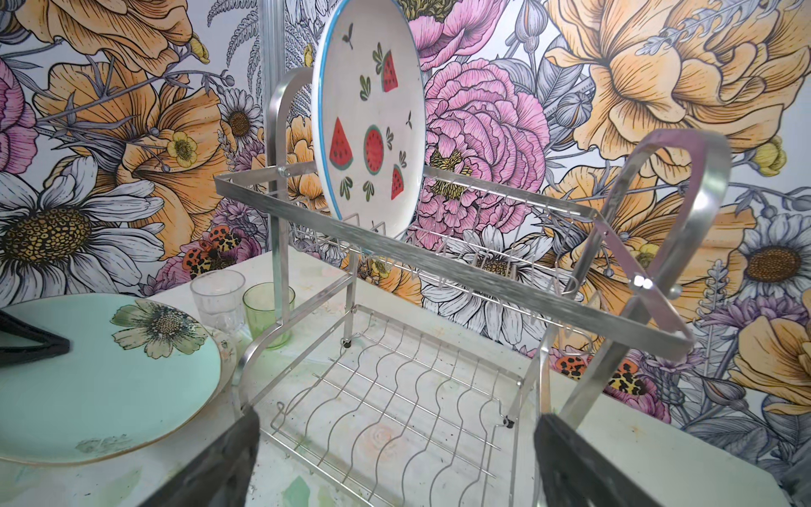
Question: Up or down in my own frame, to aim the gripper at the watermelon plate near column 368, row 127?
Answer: up

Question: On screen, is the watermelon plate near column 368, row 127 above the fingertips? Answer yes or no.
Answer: yes

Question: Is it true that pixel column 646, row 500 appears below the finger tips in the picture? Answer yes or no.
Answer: yes

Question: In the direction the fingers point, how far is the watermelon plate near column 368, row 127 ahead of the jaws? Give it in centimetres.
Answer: 22.5 centimetres

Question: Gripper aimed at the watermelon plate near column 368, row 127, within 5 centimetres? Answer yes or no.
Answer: no

